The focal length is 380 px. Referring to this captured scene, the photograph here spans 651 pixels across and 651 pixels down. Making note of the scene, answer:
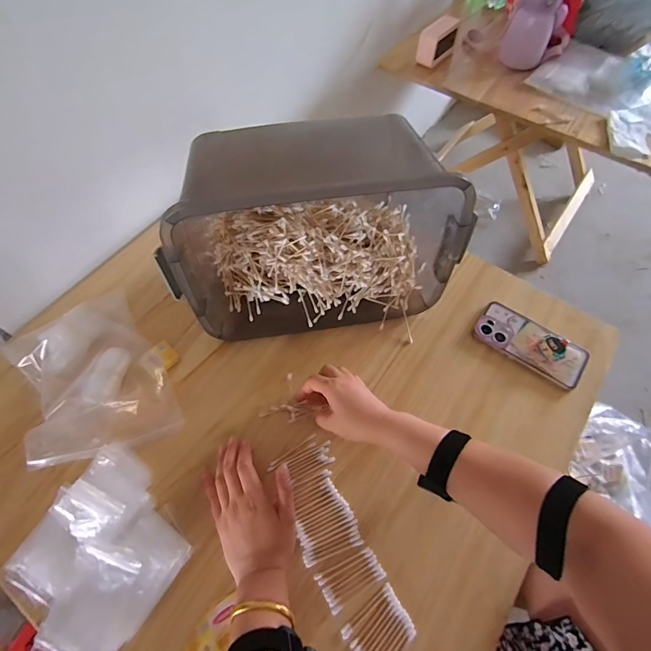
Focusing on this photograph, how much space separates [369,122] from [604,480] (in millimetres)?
1007

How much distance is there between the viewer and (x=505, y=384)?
0.56 meters

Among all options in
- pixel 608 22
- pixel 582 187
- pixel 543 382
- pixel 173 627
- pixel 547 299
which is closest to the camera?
pixel 173 627

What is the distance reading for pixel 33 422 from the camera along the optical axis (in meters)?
0.54

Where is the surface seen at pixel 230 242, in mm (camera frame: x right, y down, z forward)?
(-150, -131, 601)

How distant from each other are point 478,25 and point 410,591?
1.58m

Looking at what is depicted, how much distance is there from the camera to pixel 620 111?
3.152ft

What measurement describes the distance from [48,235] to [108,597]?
57.0cm

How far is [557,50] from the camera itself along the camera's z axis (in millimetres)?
1037

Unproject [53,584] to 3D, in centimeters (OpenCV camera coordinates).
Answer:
(-30.9, 29.4, 43.5)

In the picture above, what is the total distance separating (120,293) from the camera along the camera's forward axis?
24.67 inches

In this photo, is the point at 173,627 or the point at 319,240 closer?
the point at 173,627

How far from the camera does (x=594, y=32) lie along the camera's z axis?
113.9cm

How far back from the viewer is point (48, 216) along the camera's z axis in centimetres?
66.1

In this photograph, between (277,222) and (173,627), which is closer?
(173,627)

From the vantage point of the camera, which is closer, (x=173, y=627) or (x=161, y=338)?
(x=173, y=627)

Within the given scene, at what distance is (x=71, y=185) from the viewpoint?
694 mm

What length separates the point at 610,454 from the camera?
1016 millimetres

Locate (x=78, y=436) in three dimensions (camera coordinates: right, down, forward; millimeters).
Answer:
(-330, 148, 513)

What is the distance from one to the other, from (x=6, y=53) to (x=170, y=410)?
23.62 inches

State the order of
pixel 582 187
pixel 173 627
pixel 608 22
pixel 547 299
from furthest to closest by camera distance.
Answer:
pixel 582 187
pixel 608 22
pixel 547 299
pixel 173 627

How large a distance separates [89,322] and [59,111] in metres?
0.39

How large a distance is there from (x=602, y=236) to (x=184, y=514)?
1739 millimetres
